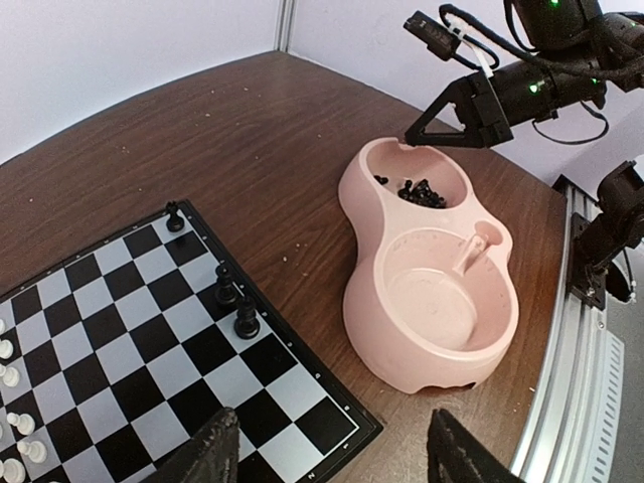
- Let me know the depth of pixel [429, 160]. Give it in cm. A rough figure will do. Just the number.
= 41
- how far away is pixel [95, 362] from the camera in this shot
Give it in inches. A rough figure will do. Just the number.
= 8
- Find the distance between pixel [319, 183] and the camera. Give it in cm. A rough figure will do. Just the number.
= 40
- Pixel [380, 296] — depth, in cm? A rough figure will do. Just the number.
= 25
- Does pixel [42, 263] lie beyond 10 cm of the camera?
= yep
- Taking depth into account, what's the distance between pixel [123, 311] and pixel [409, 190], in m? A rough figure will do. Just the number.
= 0.33
